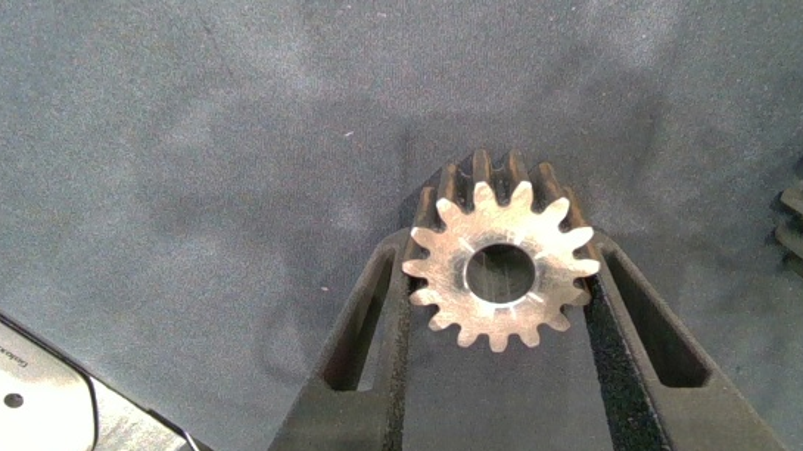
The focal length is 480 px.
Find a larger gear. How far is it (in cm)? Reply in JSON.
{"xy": [498, 270], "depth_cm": 10.8}
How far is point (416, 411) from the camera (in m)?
0.15
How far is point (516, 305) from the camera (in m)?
0.10
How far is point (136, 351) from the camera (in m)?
0.15
